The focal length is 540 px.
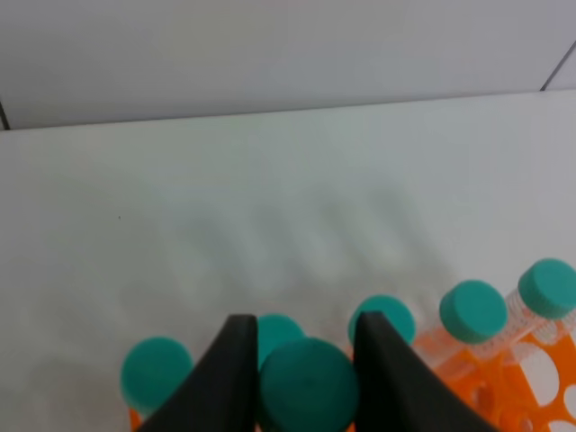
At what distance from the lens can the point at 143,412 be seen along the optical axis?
15.0 cm

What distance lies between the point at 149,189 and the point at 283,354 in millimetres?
220

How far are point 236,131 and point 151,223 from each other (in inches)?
3.30

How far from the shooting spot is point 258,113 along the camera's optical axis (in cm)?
35.5

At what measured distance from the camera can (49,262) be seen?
27.5cm

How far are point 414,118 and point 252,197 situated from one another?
5.39 inches

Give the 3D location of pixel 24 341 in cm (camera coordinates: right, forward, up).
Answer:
(-12.3, 25.2, -5.6)

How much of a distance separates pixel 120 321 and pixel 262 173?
120mm

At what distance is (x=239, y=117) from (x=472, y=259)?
16.8cm

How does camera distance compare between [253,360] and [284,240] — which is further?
[284,240]

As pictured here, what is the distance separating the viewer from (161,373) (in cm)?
15.3

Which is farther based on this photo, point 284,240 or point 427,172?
point 427,172

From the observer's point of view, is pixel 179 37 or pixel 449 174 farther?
pixel 449 174

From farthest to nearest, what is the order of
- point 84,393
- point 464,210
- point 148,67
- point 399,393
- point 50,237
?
point 464,210 > point 148,67 > point 50,237 > point 84,393 > point 399,393

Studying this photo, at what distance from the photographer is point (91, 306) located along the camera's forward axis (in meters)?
0.267

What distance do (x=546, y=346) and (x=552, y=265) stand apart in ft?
0.233

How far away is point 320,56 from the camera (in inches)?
13.12

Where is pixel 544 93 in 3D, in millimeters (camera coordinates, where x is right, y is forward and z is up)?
(191, 421, 96)

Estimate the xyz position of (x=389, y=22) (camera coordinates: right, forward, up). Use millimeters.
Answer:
(56, 323, 116)

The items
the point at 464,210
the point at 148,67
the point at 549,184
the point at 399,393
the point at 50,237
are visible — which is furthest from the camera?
the point at 549,184

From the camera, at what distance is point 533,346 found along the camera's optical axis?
25.4cm

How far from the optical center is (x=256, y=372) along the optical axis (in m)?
0.113

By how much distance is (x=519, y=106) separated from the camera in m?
0.408
